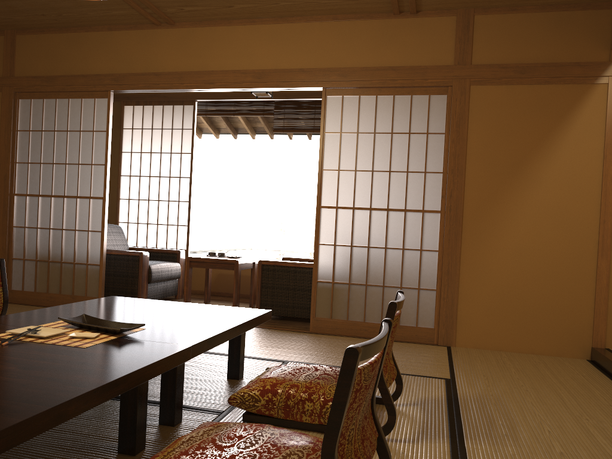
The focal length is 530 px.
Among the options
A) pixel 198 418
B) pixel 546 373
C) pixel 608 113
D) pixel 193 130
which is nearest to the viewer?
pixel 198 418

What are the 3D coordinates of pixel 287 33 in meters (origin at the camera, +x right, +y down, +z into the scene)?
(-0.15, -1.66, 4.24)

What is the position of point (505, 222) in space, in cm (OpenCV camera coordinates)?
(145, -13, 385)

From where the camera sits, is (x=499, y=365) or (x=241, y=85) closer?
(x=499, y=365)

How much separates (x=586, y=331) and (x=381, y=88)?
2318mm

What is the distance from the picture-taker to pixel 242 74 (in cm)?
431

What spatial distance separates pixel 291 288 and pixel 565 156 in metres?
2.36

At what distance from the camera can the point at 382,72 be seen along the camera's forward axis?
4.04 metres

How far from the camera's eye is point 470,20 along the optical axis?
390 cm

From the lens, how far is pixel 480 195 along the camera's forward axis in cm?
390

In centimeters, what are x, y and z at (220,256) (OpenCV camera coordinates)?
(-86, 16, 531)

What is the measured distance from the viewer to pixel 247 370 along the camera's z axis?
2990 mm

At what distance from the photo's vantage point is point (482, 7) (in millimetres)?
3874

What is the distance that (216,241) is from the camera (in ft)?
41.8

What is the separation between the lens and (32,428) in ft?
3.88

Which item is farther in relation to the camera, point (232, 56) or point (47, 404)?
point (232, 56)

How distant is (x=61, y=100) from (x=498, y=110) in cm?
707

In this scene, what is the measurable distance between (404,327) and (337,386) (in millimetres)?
2947

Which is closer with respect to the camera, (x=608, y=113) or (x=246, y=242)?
(x=608, y=113)

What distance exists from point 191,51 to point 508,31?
8.21ft

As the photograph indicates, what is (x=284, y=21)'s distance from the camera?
424 centimetres

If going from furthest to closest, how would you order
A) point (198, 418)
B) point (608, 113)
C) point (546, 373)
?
point (608, 113) → point (546, 373) → point (198, 418)

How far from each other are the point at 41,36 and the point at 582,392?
5088 mm
